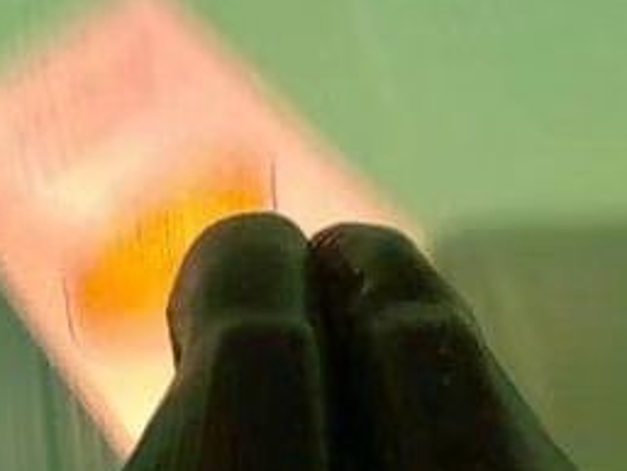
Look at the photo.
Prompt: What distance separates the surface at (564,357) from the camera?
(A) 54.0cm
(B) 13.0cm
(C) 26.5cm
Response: B

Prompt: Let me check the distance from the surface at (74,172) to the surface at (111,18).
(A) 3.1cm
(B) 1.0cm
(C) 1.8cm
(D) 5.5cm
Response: A

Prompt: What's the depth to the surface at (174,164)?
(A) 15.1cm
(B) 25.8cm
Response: A

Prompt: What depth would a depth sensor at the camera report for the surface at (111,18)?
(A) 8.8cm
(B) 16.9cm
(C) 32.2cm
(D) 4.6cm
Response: B

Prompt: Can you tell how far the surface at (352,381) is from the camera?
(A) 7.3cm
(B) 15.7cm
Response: A

